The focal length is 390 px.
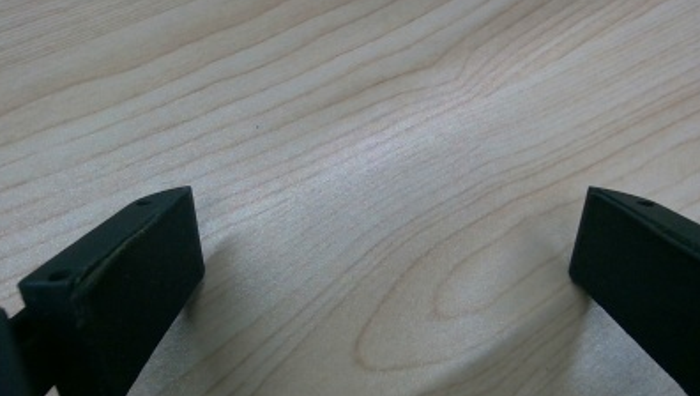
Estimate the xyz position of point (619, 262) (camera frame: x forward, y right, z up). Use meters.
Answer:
(0.075, 0.053, -0.013)

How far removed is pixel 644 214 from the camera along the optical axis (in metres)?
0.070

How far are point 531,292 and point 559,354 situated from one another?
0.058ft

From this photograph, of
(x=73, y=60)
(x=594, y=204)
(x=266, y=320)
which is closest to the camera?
(x=594, y=204)

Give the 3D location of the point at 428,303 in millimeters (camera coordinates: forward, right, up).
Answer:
(111, 23, -31)

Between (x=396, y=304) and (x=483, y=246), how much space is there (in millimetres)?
32

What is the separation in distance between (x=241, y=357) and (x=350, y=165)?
6.6cm

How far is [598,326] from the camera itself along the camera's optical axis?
3.80 inches

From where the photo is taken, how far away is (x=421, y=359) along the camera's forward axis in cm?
10.5

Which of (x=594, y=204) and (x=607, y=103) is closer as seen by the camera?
(x=594, y=204)

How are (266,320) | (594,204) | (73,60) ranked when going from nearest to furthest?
(594,204) < (266,320) < (73,60)

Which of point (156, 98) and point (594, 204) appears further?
point (156, 98)

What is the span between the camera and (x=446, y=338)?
107 mm

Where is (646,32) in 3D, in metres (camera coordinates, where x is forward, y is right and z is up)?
(0.153, 0.120, 0.067)

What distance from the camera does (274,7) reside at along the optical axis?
0.160 meters

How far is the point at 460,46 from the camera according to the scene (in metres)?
0.150

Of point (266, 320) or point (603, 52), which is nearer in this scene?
point (266, 320)

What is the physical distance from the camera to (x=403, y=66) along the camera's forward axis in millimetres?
145

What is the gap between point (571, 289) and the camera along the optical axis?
10.3 cm

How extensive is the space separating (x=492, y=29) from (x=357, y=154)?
8.1 cm

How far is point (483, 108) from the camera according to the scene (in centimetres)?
13.7

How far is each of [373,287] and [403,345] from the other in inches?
0.71

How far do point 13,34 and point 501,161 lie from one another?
0.196 metres
